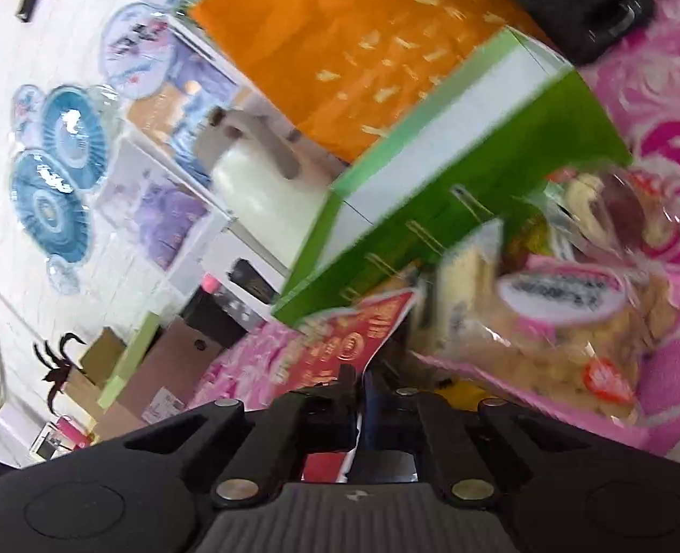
<question>Is the point at (x=254, y=118) further back in the scene than the point at (x=28, y=400)?
a) No
b) Yes</question>
<answer>a)</answer>
<question>The point at (x=110, y=236) vs the point at (x=268, y=139): is the first one farther from the camera?
a) Yes
b) No</question>
<answer>a)</answer>
<question>What depth would a depth sensor at the camera report for the point at (x=271, y=361)?
a) 1.852 m
b) 0.910 m
c) 3.768 m
d) 0.447 m</question>
<answer>d)</answer>
<question>Is the camera more than 1 m away from the point at (x=356, y=56)?
a) Yes
b) No</question>
<answer>b)</answer>
